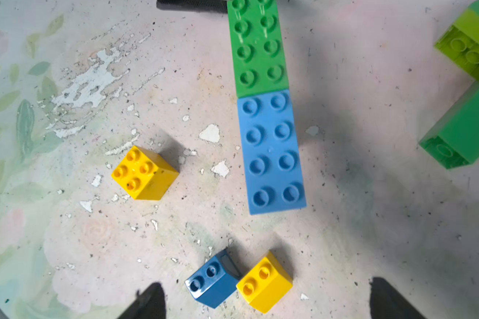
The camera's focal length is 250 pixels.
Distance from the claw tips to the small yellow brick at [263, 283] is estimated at 10.6 centimeters.
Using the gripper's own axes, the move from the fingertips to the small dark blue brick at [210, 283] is 4.1 centimeters left, 8.8 centimeters down and 6.8 centimeters forward.
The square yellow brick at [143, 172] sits 15.4 centimeters from the gripper's fingertips.
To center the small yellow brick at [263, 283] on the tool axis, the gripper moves 0.1 centimeters right and 8.4 centimeters down.
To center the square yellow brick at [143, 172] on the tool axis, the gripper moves 10.1 centimeters left and 2.1 centimeters down.
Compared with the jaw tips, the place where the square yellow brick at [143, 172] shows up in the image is higher.
